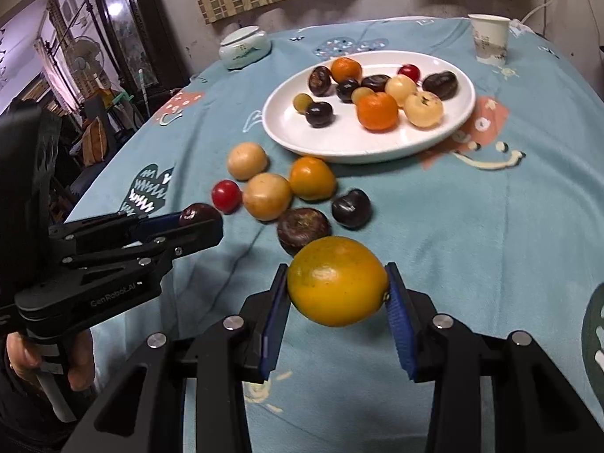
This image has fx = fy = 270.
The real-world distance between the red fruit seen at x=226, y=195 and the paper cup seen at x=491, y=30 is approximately 440 mm.
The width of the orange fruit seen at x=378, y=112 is 43 mm.
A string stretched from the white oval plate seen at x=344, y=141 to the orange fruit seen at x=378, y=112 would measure 49 mm.
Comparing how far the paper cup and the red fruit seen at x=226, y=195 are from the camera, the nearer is the red fruit.
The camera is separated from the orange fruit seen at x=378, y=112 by 264 mm.
